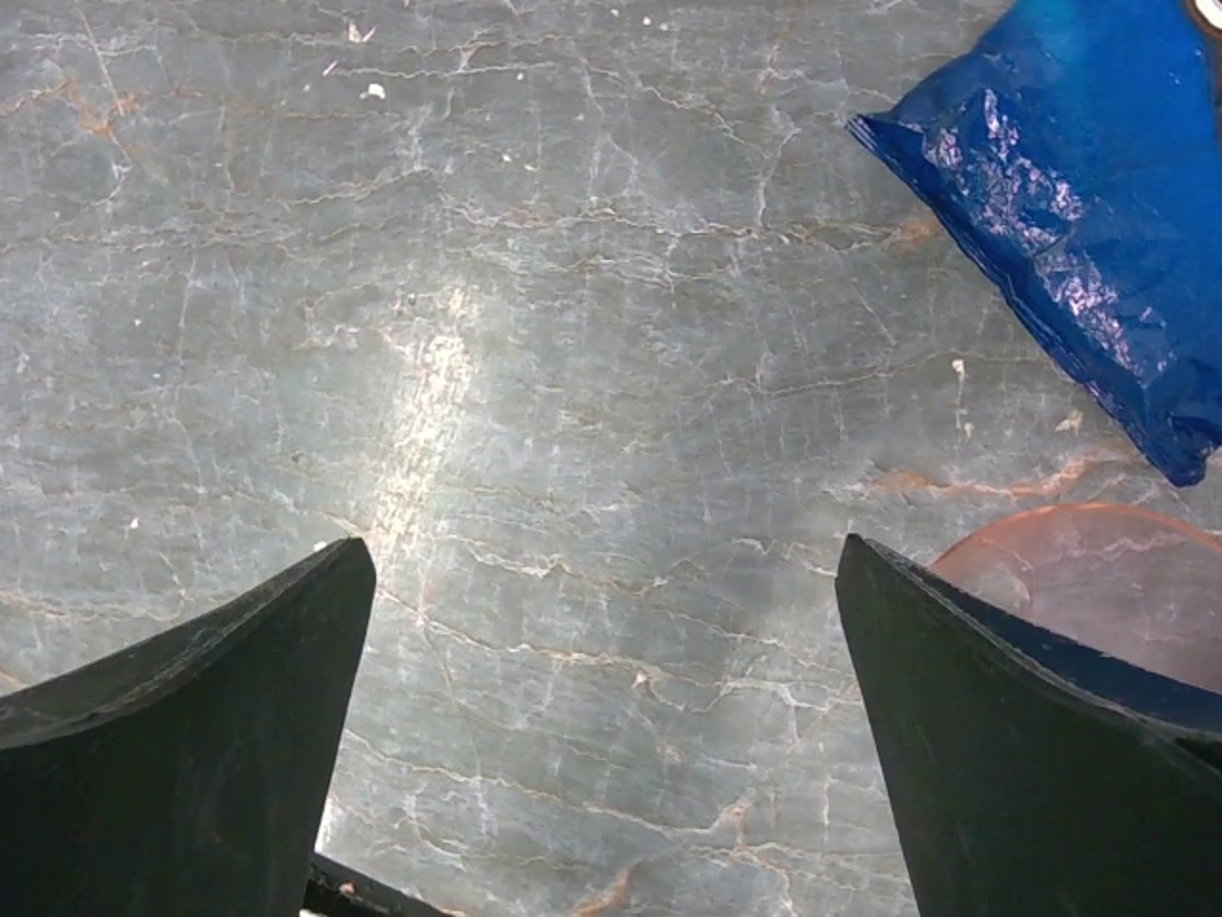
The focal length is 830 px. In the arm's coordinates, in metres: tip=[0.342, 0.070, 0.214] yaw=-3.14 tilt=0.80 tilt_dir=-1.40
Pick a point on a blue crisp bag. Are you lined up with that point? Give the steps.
Blue crisp bag: pixel (1159, 153)
Where the gripper would land if lowered vertically: (685, 454)
Gap right in the image ≈ 0.158 m
Gap up in the image ≈ 0.105 m
Image right, in the arm's axes = (cos(yaw), sin(yaw)) = (cos(-3.14), sin(-3.14)) = (-1.000, -0.002)
Image up, in the arm's axes = (-sin(yaw), cos(yaw)) = (0.002, -1.000)
Move = gap right × image right + gap up × image up = 0.158 × (-1.000, -0.002) + 0.105 × (0.002, -1.000) = (-0.158, -0.105) m
Goal = tip + move = (0.342, 0.070) + (-0.158, -0.105) = (0.184, -0.035) m
Length of the move = √((-0.158)² + (-0.105)²) = 0.190 m
Lined up (within 0.02 m)? 0.190 ≥ 0.02, so no
